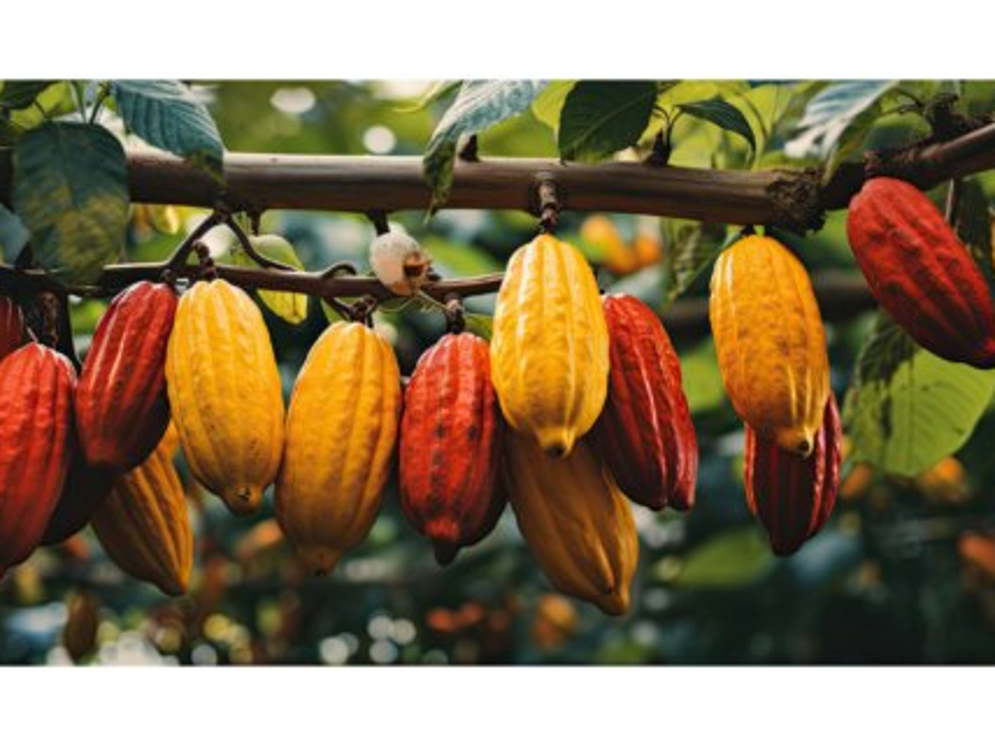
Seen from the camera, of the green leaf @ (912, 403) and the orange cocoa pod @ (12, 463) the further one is the green leaf.
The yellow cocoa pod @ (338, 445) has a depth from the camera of 87cm.
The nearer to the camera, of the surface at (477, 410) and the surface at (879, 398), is the surface at (477, 410).
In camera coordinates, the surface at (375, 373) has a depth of 89cm.
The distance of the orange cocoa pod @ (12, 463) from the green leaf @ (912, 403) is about 80cm.
